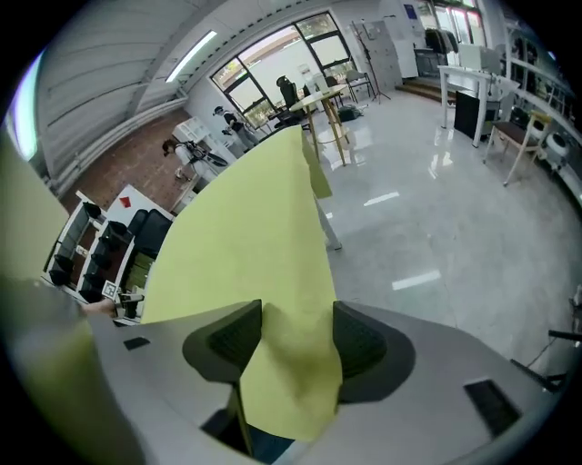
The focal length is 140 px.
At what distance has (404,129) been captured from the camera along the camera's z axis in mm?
1167

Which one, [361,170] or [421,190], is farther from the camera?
[361,170]

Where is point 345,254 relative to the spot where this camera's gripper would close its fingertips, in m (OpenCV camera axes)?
(0.319, 0.071, 0.773)

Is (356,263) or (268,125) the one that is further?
(268,125)

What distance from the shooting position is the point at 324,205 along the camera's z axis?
1.18 meters

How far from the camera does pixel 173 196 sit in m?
2.10

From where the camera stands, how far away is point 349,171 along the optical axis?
4.085 ft

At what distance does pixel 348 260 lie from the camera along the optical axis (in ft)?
2.79

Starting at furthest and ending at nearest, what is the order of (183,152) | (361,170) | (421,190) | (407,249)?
(183,152)
(361,170)
(421,190)
(407,249)

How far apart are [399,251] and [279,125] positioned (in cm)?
279.8

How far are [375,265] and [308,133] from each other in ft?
8.32

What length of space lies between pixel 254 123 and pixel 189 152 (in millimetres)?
2527

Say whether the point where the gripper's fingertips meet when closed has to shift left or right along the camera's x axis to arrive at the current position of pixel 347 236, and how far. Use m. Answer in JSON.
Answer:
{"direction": "right", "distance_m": 0.357}

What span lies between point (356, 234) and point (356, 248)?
0.338 ft

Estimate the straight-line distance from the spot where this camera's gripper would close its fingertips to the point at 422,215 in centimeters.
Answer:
105.3

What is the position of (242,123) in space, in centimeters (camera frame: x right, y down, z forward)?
(-135.5, -272.3, 261.9)

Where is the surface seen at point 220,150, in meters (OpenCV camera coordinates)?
(-1.894, -2.096, 2.738)

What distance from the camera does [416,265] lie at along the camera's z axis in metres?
0.63

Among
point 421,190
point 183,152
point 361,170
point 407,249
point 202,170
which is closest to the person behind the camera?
point 407,249

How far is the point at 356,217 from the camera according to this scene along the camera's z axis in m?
0.97

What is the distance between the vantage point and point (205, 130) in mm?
2693

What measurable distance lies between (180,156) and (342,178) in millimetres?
2500

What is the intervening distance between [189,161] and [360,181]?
8.378 ft

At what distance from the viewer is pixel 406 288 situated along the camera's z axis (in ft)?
1.99

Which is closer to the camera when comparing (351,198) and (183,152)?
(351,198)

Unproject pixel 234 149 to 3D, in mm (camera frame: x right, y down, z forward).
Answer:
(-1817, -2463, 3275)

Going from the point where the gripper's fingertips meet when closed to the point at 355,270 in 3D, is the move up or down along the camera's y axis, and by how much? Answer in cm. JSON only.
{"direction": "down", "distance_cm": 15.9}
